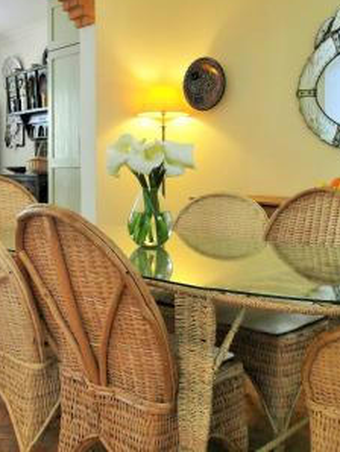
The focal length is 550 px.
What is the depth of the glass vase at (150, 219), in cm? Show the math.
Endpoints: (148, 191), (148, 248)
Actual size ≈ 20.2 cm
Size in the image = 248 − 191 = 57 px
Depth = focal length × actual size / size in the image = 550 × 20.2 / 57 = 194.9 cm
